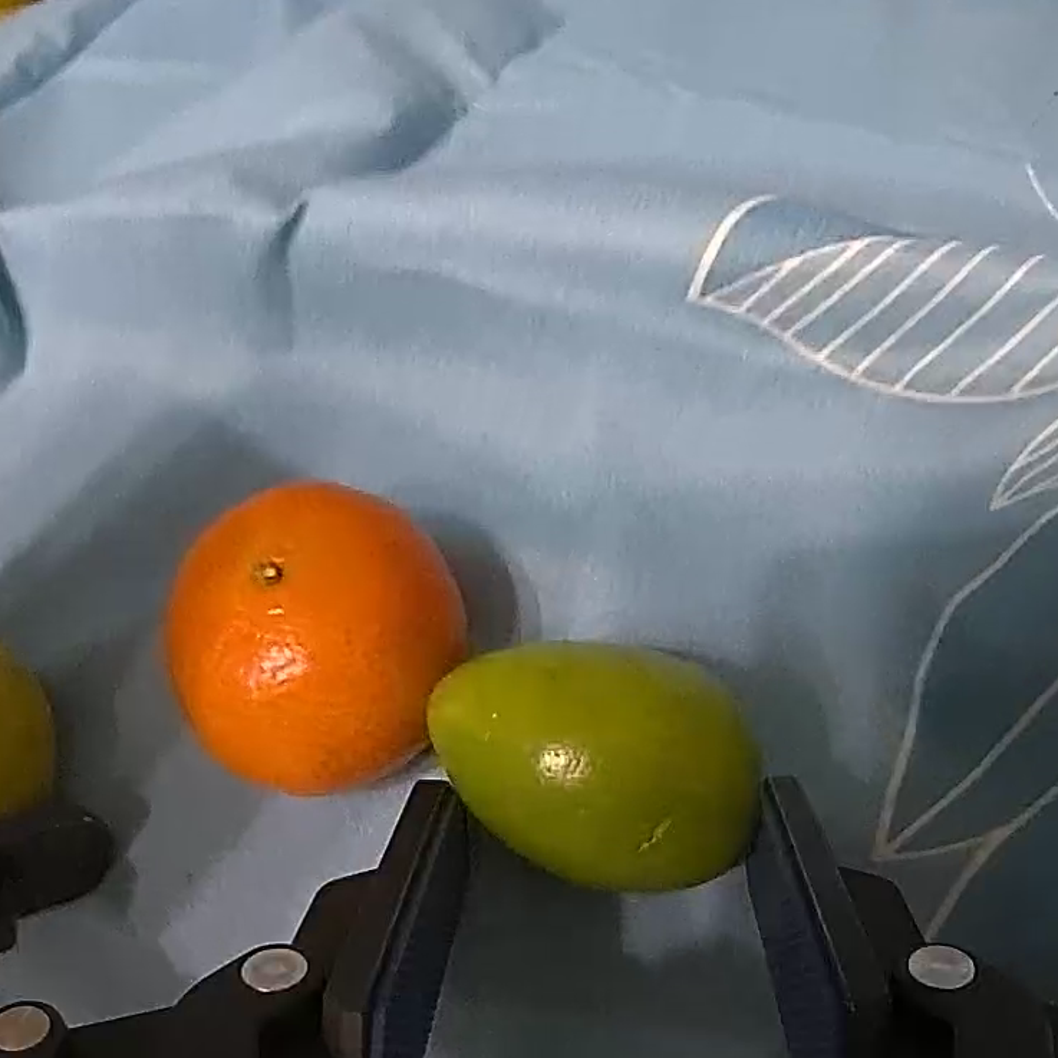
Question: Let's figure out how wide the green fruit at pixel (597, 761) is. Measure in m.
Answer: 0.042

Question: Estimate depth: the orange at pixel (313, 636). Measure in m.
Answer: 0.109

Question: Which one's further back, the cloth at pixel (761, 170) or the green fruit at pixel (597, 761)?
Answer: cloth

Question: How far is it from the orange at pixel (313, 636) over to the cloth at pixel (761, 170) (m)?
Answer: 0.157

